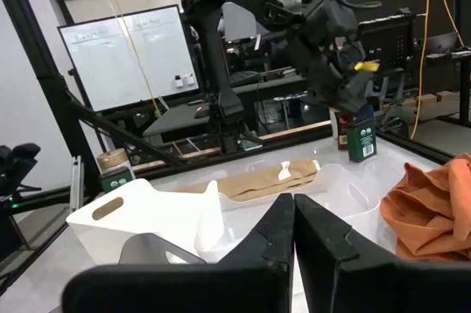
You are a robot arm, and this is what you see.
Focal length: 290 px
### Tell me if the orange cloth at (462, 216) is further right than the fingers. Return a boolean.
true

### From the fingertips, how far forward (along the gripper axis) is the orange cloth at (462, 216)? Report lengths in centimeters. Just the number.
14.4

